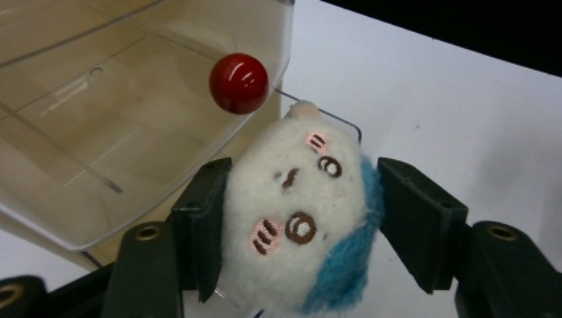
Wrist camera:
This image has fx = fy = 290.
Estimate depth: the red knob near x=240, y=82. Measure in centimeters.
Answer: roughly 7.8 cm
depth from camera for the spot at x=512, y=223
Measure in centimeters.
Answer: roughly 21.3 cm
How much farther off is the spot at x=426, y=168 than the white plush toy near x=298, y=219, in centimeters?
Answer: roughly 16.2 cm
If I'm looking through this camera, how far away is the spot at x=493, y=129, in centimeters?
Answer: roughly 26.9 cm
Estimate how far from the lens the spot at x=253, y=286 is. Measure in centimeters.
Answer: roughly 7.9 cm
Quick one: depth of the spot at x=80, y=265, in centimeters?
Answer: roughly 18.4 cm
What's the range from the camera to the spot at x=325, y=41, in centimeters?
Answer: roughly 34.8 cm
